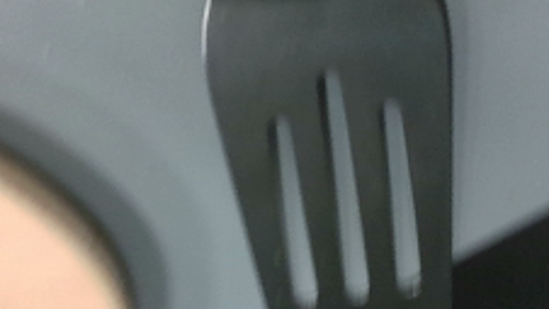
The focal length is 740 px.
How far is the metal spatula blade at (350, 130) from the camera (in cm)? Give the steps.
Real size ≈ 4.2 cm
Opposite edges: (224, 141), (449, 123)
Size in the image = √((449 - 224)² + (141 - 123)²) = 226 px
Depth = focal length · real size / size in the image = 740 · 4.2 / 226 = 13.8 cm
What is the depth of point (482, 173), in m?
0.15
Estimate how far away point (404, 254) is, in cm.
16.0
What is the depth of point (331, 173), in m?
0.14
